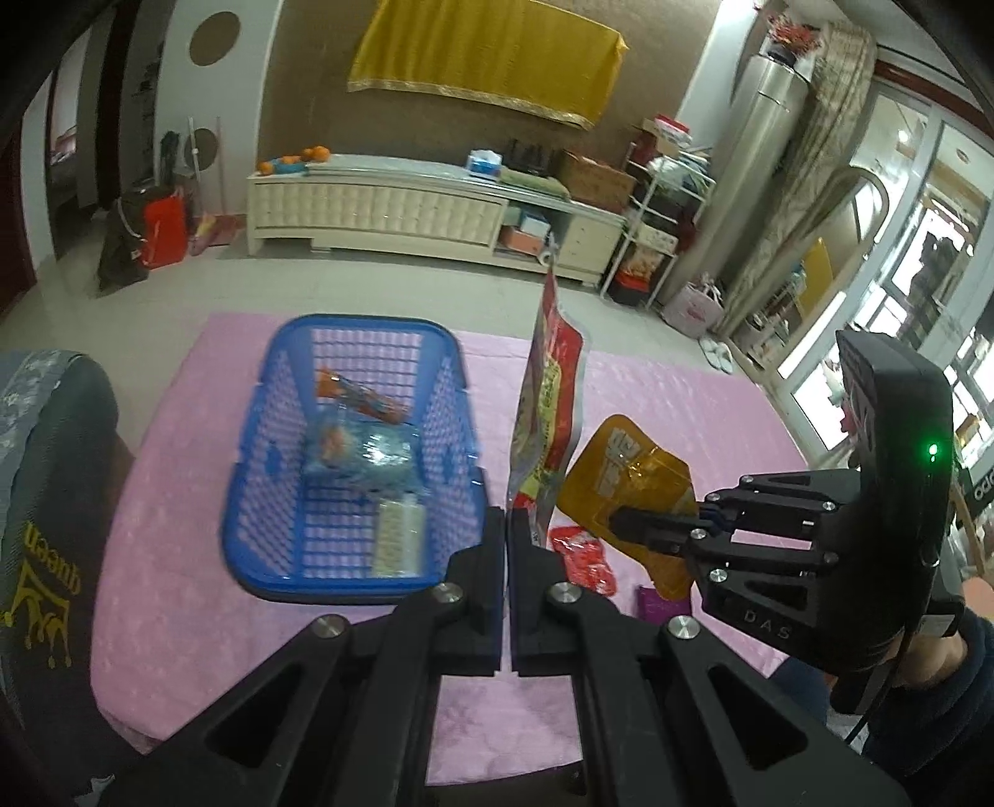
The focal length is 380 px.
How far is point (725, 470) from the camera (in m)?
0.530
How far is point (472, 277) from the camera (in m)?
1.554
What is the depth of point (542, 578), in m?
0.088
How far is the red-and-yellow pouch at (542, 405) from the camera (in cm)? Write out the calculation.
Physical span ≈ 2.2 cm
Opposite edges: (519, 401), (581, 413)
Apparent span = √((581 − 519)² + (413 − 401)²) = 63 px
Depth = focal length × physical span ÷ apparent span = 380 × 2.2 ÷ 63 = 13.3 cm
